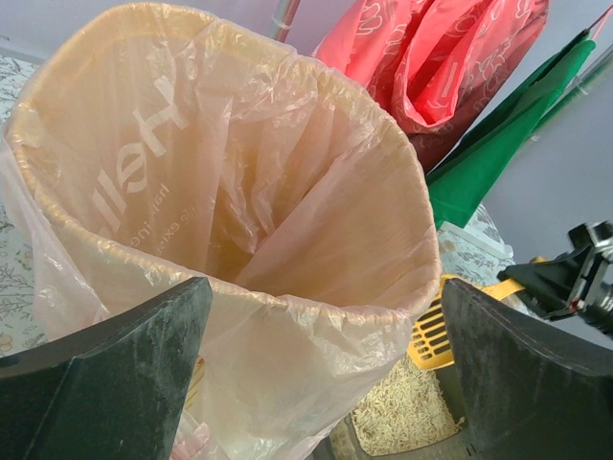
the depth at point (x=457, y=401) in millimetres? Just the number. Answer: 565
What's the length of the vector from point (x=555, y=265) to point (x=457, y=401) in millimetres? Just the number. Answer: 230
What's the as-the-crow-flies distance from point (x=275, y=311) to point (x=314, y=89) in millimetres? Just the number. Answer: 231
How far is point (x=603, y=387) away from point (x=283, y=48) in millimetres? Just the number. Answer: 343
Depth of point (x=603, y=387) from the viewer in millimetres? Just the number. Answer: 60
Who is nearer to the camera, point (x=275, y=311) or point (x=406, y=382)? Answer: point (x=275, y=311)
